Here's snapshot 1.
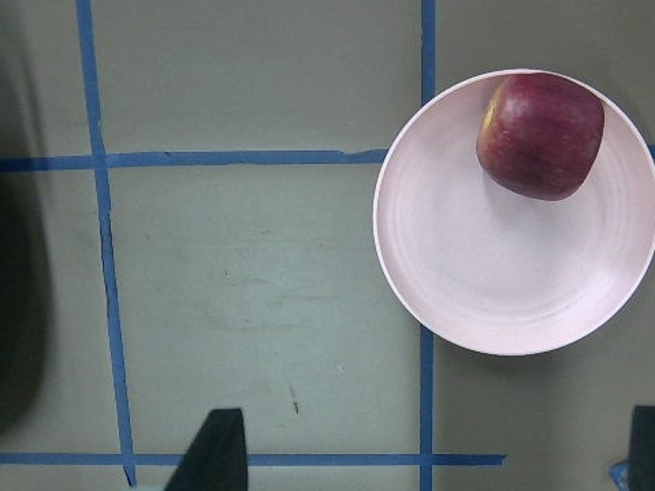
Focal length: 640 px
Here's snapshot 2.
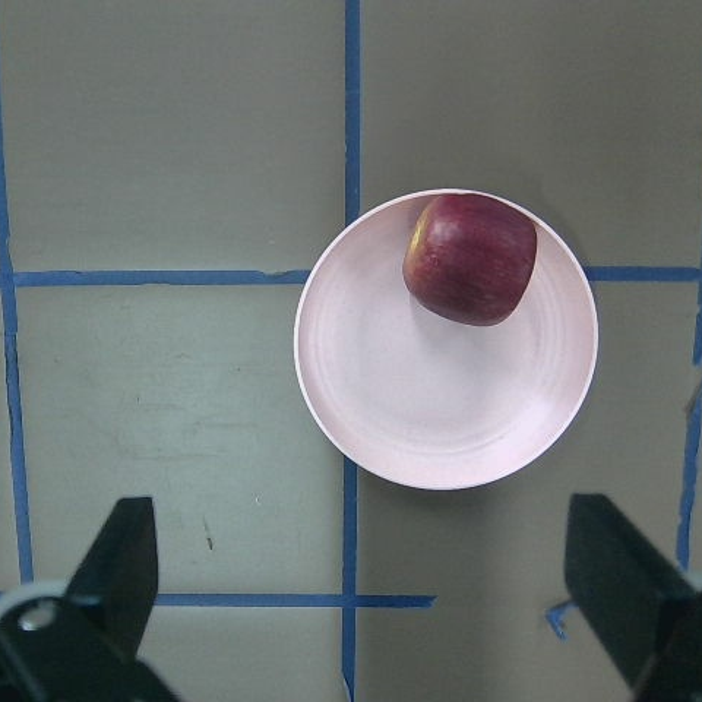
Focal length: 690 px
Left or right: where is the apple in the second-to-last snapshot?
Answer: Right.
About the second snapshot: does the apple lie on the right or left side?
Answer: Right.
